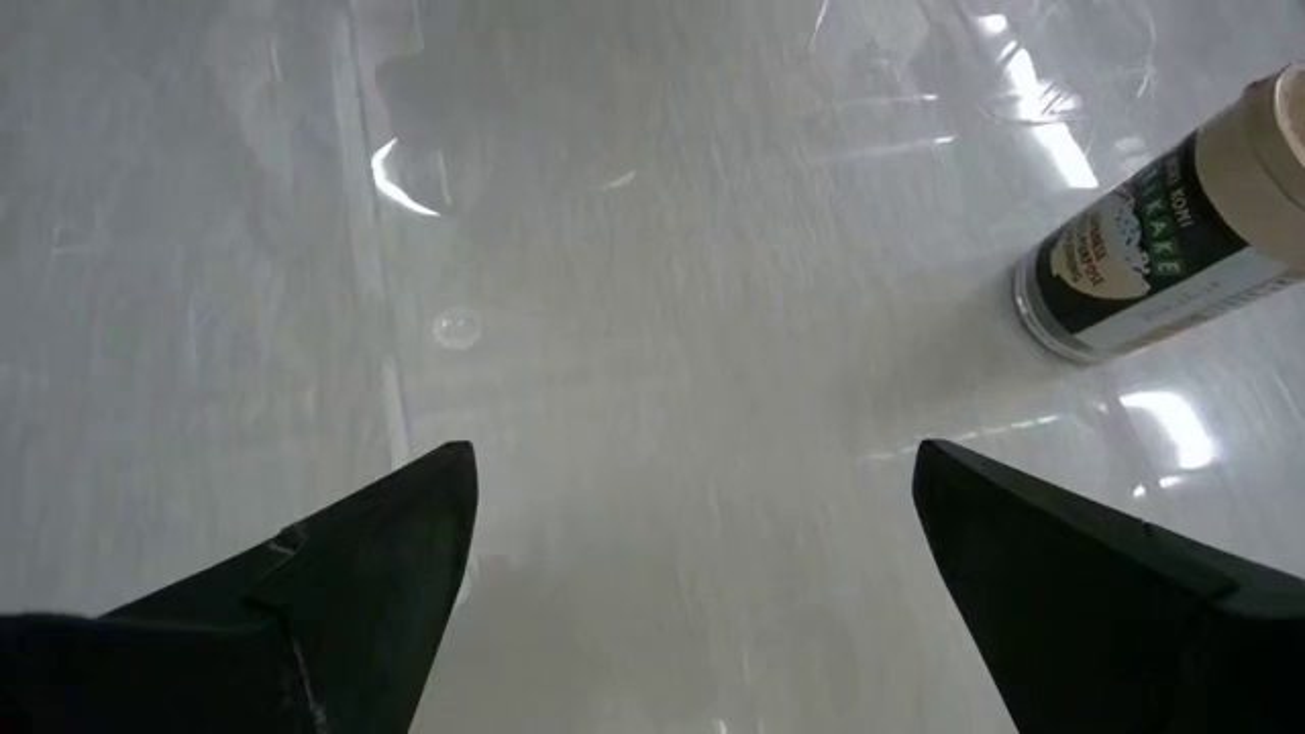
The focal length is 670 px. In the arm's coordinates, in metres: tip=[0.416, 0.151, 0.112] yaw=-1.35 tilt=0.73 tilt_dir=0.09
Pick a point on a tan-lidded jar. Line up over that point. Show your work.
Tan-lidded jar: at (1185, 245)
Spot straight below the gripper: (637, 551)
Offset right in the image ≈ 0.162 m
Offset up in the image ≈ 0.086 m
Image right, in the arm's axes = (cos(yaw), sin(yaw)) = (cos(-1.35), sin(-1.35)) = (0.219, -0.976)
Image up, in the arm's axes = (-sin(yaw), cos(yaw)) = (0.976, 0.219)
Move = offset right × image right + offset up × image up = 0.162 × (0.219, -0.976) + 0.086 × (0.976, 0.219) = (0.119, -0.139) m
New position = tip + move = (0.416, 0.151) + (0.119, -0.139) = (0.535, 0.012) m
Distance to move = √(0.119² + (-0.139)²) = 0.183 m
Lined up before the move (within 0.02 m)? 0.183 ≥ 0.02, so no
